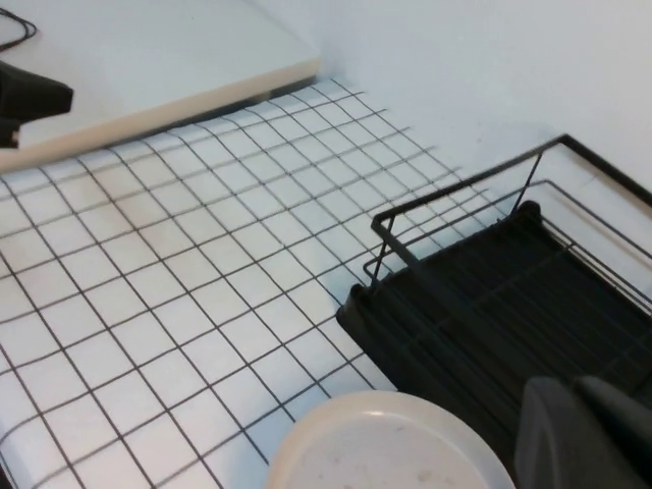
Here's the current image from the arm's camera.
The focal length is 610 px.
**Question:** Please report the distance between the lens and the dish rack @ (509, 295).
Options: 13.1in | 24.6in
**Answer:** 24.6in

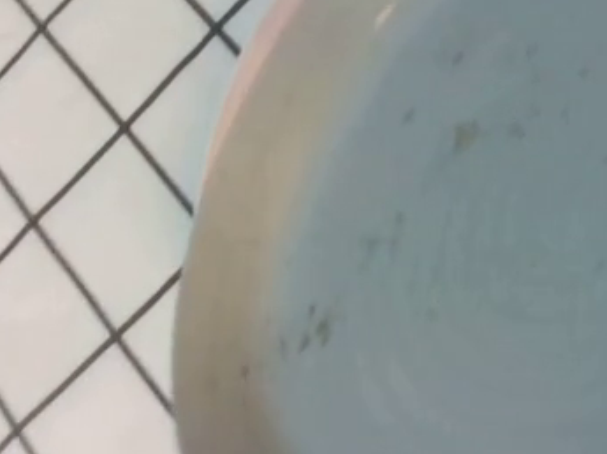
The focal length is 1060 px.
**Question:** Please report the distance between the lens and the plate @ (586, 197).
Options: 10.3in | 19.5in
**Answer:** 10.3in

